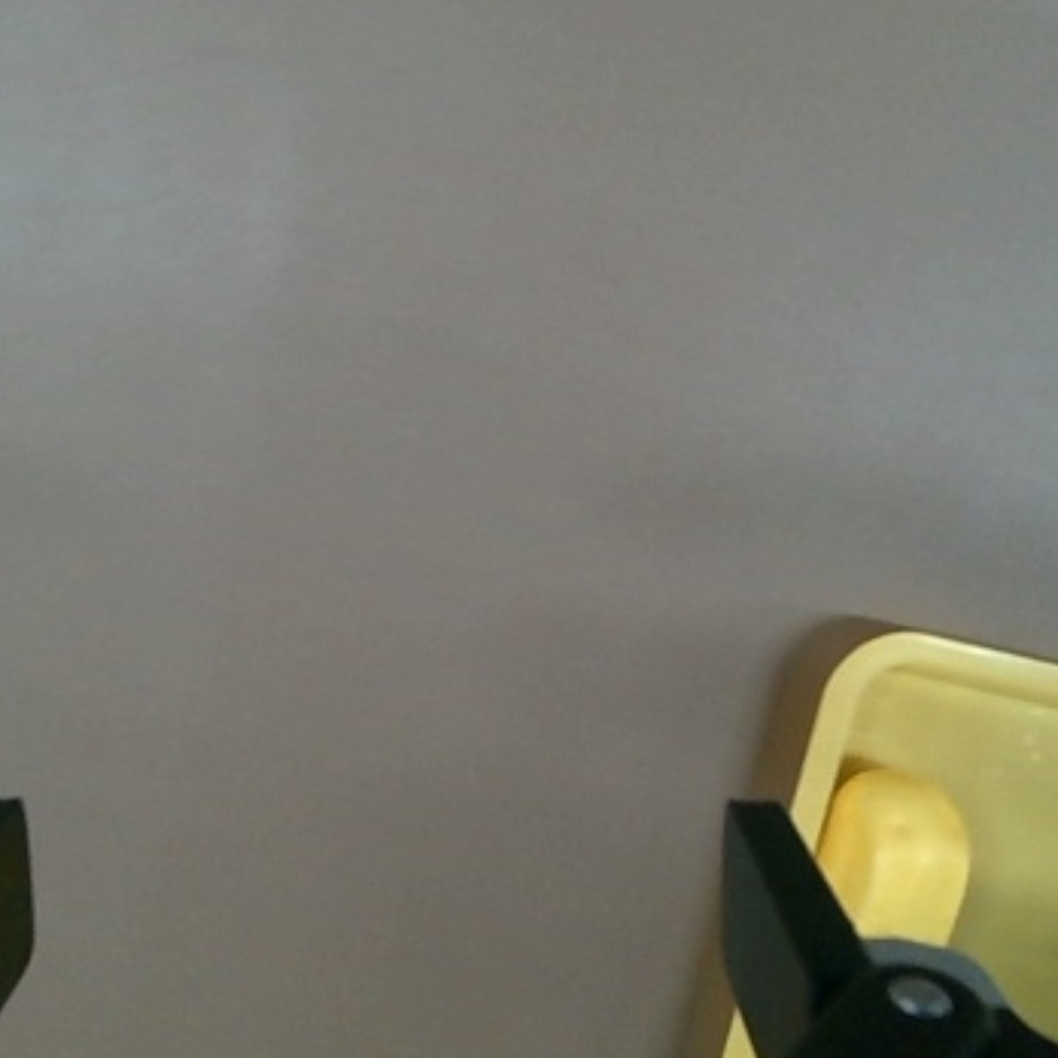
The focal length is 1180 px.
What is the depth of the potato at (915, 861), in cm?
45.0
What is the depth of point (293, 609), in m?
0.509
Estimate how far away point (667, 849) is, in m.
0.512
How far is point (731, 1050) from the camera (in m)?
0.504
